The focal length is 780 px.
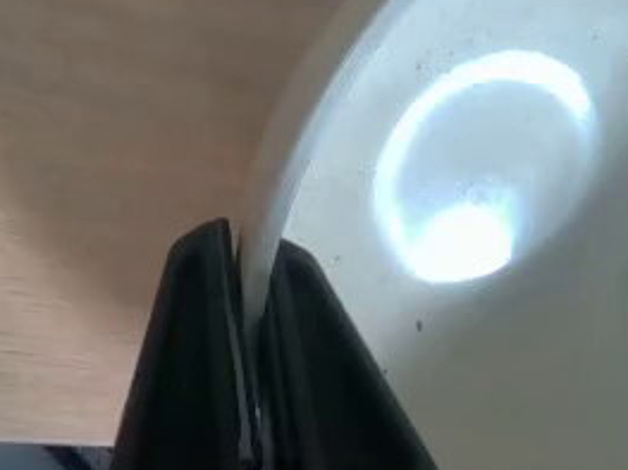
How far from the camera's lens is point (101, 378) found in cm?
15.5

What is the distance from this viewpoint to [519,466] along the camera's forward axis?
0.551ft

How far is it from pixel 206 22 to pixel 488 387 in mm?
99

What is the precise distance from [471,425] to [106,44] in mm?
109

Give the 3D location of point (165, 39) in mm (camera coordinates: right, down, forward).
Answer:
(-31, -41, 163)

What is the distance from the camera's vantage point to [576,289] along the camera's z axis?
180 millimetres

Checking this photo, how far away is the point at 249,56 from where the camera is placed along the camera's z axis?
0.175 meters

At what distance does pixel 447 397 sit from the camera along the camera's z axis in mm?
169

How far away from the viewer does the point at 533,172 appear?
0.560 feet

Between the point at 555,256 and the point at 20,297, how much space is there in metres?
0.114

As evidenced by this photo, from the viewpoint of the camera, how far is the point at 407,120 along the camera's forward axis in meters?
0.149

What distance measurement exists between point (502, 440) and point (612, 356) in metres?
0.031

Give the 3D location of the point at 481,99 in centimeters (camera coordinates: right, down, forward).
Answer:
(3.1, -2.6, 15.7)

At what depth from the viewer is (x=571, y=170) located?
0.572 feet

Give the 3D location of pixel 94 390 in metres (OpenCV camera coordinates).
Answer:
(-0.045, 0.032, 0.154)

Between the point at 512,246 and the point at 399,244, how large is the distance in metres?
0.030

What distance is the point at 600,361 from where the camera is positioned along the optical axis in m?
0.178

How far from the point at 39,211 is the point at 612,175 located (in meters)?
0.119
